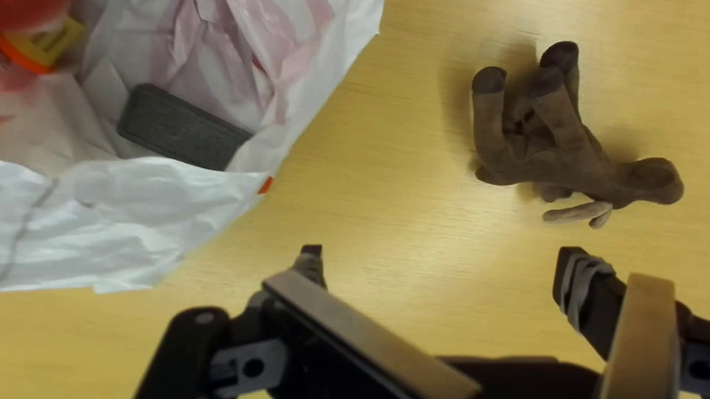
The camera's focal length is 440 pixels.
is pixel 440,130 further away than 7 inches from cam Yes
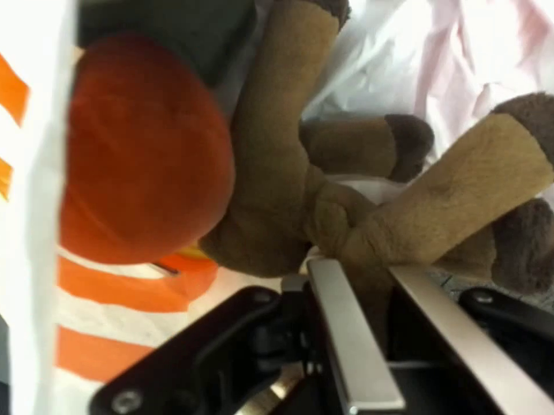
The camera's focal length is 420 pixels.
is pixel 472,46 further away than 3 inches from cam Yes
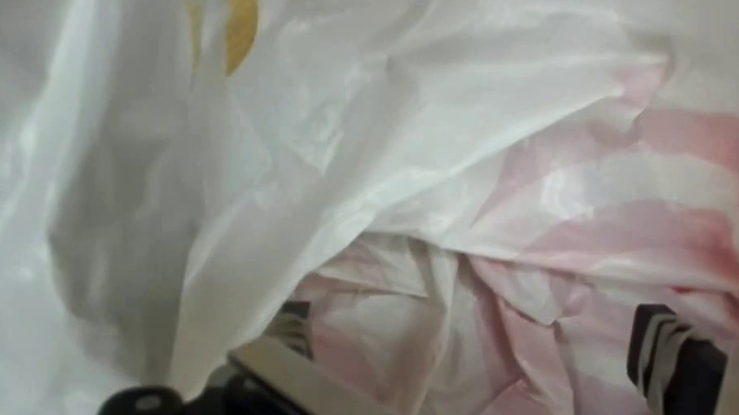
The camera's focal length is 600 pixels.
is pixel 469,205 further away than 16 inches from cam No
